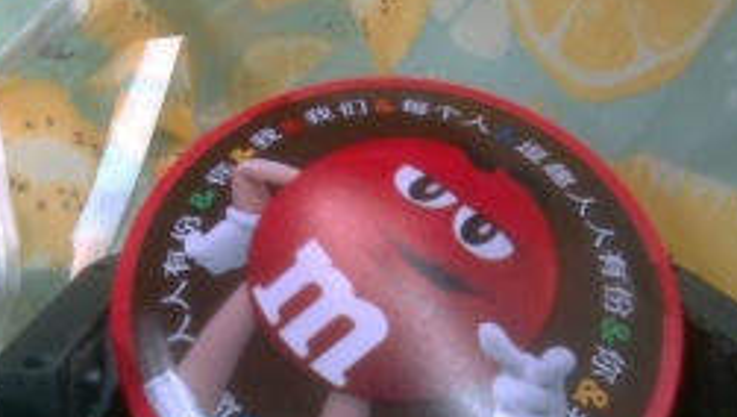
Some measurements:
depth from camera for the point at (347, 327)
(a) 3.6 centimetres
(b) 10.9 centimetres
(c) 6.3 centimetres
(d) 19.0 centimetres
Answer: (c)
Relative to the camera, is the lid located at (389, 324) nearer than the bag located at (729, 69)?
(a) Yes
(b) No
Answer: (a)
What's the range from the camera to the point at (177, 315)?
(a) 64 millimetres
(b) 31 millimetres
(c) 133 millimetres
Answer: (a)
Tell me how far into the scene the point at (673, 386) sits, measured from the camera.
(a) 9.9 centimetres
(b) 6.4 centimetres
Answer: (b)
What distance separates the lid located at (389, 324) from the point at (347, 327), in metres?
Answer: 0.004 metres
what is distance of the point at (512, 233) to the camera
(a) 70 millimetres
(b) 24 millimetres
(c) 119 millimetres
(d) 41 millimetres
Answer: (a)
